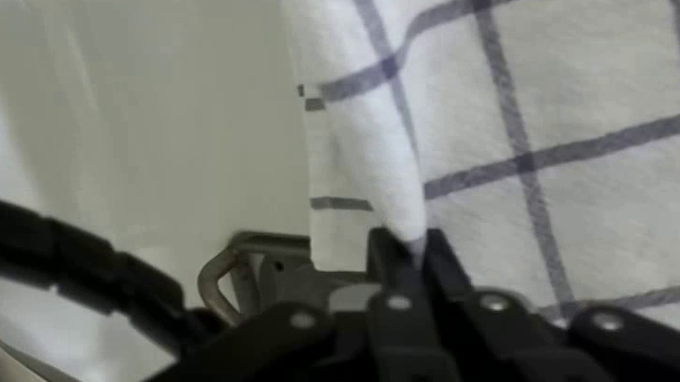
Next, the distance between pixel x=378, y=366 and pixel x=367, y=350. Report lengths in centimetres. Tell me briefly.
Around 1.8 cm, point to point.
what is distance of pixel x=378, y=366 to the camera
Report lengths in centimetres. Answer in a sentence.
That's 10.0 cm.
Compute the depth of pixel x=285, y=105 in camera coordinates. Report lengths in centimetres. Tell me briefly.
About 27.6 cm.
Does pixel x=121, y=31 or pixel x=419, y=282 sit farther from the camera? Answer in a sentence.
Pixel x=121, y=31 is the more distant one.
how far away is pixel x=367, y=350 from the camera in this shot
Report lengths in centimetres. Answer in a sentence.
Pixel x=367, y=350 sits about 11.8 cm away.
